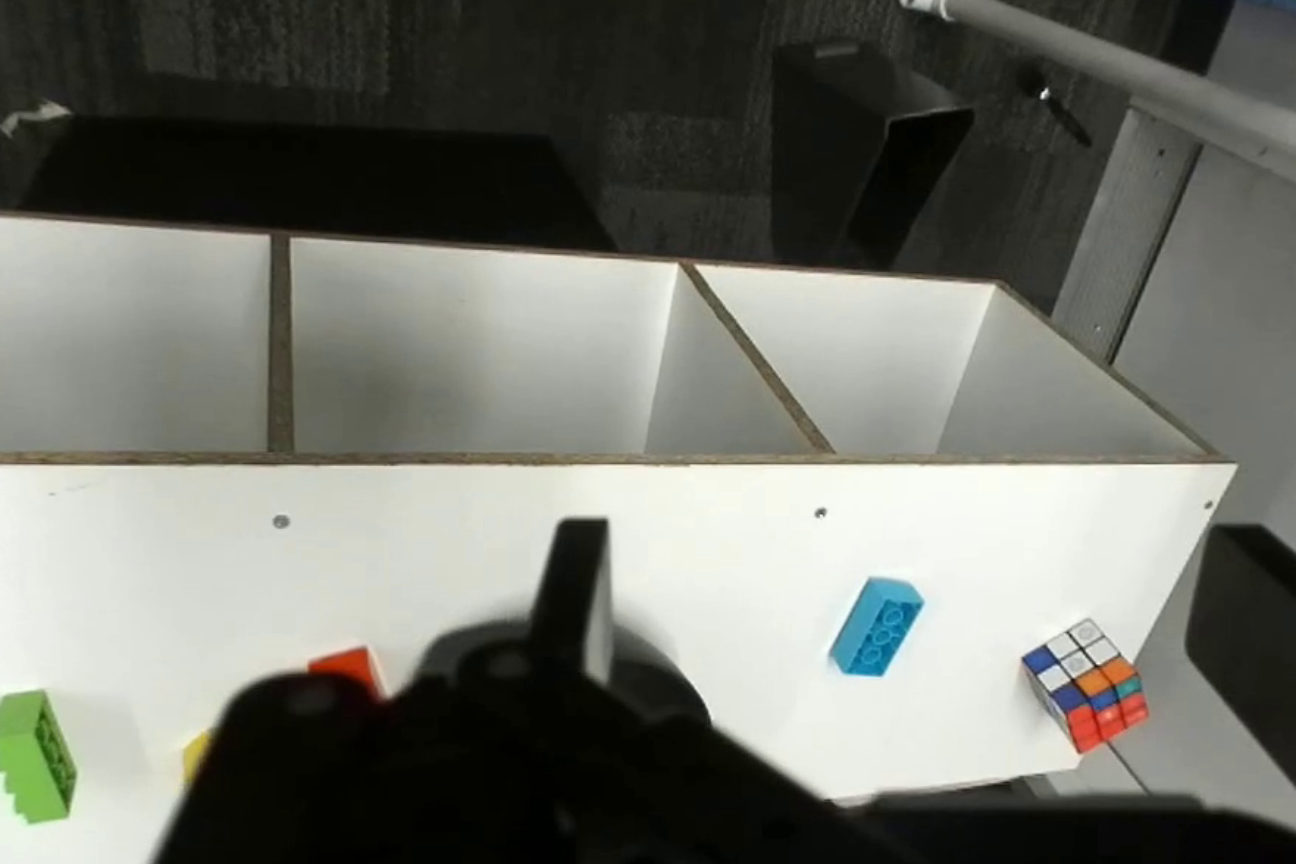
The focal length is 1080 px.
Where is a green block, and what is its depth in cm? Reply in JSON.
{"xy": [25, 741], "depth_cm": 52.4}
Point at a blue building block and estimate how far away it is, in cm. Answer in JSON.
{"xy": [888, 604], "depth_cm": 68.2}
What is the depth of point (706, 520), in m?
0.610
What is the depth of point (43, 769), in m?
0.533
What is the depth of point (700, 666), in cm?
67.5
